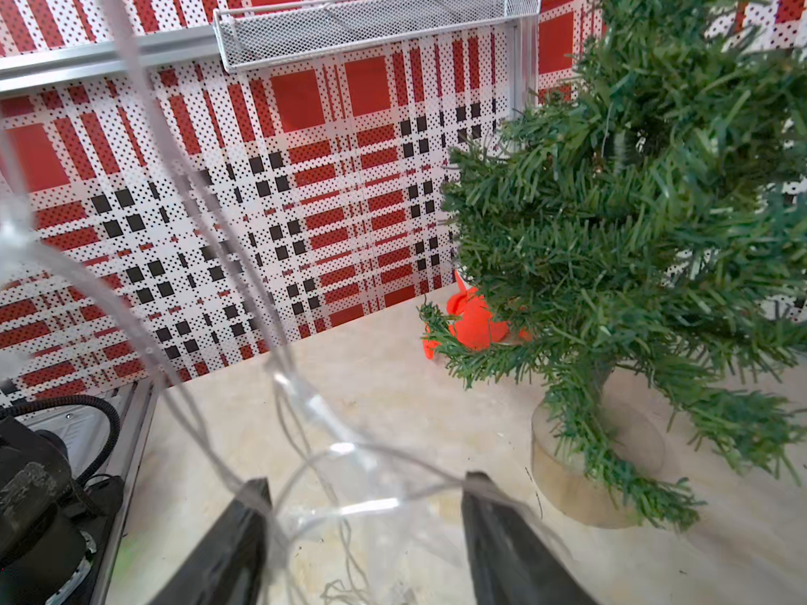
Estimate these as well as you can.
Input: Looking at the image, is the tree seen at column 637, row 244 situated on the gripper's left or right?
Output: right
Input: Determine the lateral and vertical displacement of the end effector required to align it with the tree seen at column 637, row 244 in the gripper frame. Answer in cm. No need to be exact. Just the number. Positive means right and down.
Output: [14, -3]
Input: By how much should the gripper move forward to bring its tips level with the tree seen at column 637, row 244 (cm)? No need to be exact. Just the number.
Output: 11
